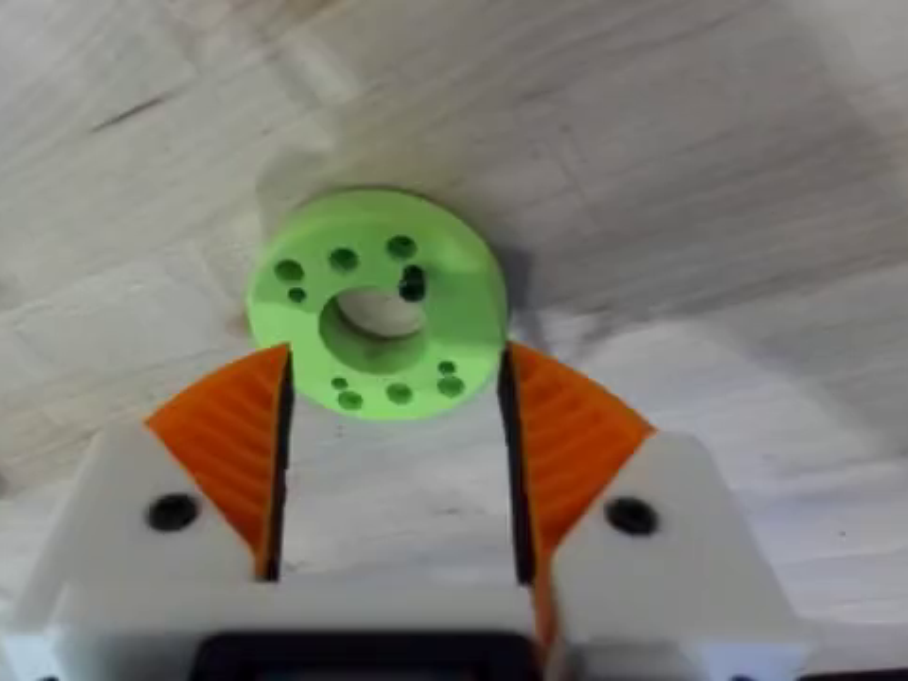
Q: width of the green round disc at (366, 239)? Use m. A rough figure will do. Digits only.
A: 0.09
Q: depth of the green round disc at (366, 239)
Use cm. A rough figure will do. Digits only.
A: 21
